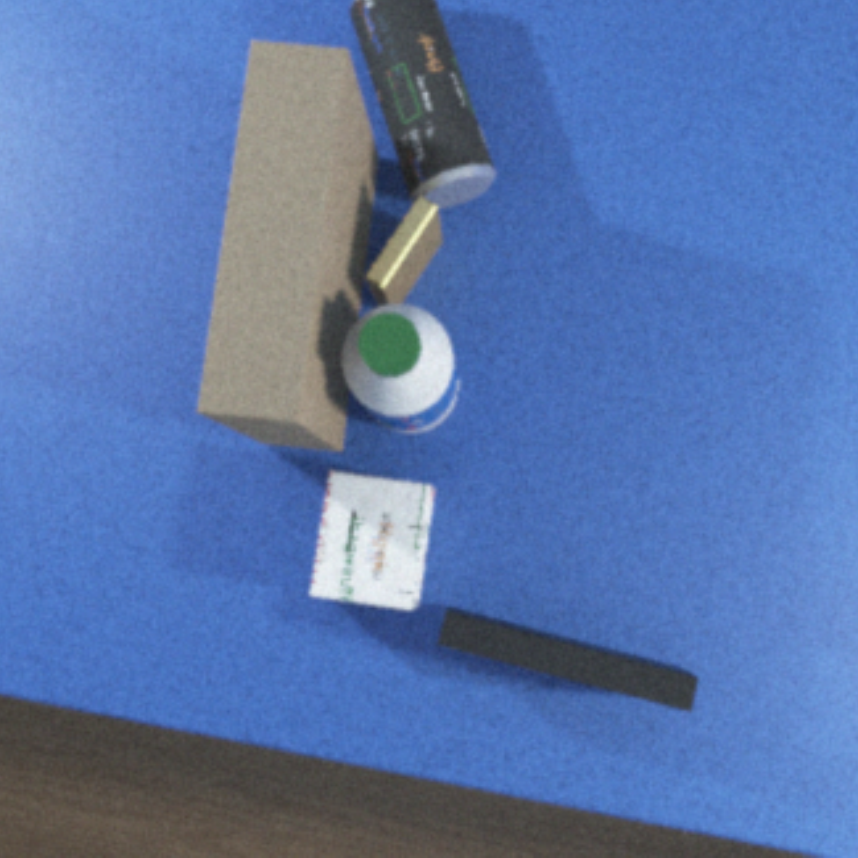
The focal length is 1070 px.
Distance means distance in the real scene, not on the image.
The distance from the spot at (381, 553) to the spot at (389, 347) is 5.3 inches.
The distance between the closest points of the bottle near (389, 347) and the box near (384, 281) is 0.6 inches.
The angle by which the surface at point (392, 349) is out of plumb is 90°.
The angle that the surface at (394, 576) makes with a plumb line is 90°.
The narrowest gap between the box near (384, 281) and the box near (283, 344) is 0.4 inches.
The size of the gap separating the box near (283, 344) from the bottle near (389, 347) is 0.3 inches.
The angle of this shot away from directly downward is 7°.
